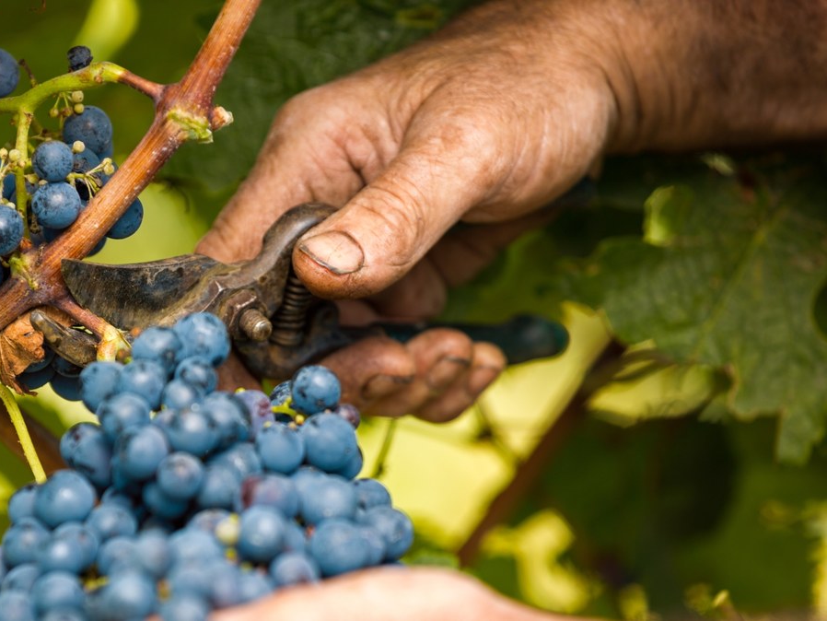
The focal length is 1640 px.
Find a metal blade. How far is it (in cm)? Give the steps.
Location: (136, 287)
Endpoints: (70, 294), (227, 267)
Size in the image = √((227 - 70)² + (294 - 267)²) = 159 px
Actual size ≈ 5.5 cm
Depth = focal length × actual size / size in the image = 1640 × 5.5 / 159 = 56.7 cm
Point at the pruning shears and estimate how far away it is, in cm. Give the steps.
Location: (258, 307)
Endpoints: (31, 316), (564, 330)
Size in the image = √((564 - 31)² + (330 - 316)²) = 533 px
Actual size ≈ 19.3 cm
Depth = focal length × actual size / size in the image = 1640 × 19.3 / 533 = 59.4 cm
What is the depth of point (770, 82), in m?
0.782
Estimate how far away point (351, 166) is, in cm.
73.1
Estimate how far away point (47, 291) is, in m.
0.550
